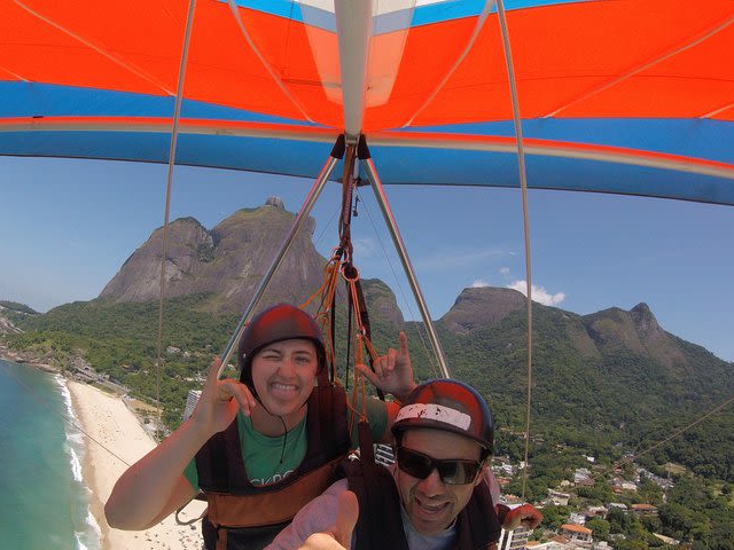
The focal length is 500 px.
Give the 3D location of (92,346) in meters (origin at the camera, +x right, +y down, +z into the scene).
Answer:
(-26.58, 6.94, 48.47)

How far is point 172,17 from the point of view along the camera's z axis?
2076 millimetres

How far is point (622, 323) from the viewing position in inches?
1932

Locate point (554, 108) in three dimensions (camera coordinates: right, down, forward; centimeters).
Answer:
(102, -91, 270)

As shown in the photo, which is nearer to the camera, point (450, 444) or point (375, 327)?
point (450, 444)

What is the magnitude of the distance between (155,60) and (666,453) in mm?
33194

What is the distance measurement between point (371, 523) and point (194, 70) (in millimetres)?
2296

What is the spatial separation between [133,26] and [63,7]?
26cm

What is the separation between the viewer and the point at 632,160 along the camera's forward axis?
8.66ft

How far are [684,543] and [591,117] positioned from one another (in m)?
28.1

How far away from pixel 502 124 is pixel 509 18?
1248mm

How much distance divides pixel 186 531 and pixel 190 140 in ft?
90.9

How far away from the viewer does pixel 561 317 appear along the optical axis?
43897mm

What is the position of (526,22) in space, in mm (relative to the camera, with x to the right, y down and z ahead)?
(653, -1032, 2024)

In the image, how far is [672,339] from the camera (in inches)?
1828

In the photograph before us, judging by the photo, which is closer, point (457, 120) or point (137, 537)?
point (457, 120)

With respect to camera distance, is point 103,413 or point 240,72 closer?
point 240,72

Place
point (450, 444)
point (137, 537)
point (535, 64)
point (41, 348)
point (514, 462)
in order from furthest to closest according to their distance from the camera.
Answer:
point (41, 348)
point (137, 537)
point (514, 462)
point (535, 64)
point (450, 444)

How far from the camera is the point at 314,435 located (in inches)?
54.0

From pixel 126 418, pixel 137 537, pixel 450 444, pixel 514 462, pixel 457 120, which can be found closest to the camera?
pixel 450 444

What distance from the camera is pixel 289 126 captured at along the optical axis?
9.70ft

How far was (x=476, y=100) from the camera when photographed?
2597mm

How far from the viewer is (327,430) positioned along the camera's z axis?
140 cm
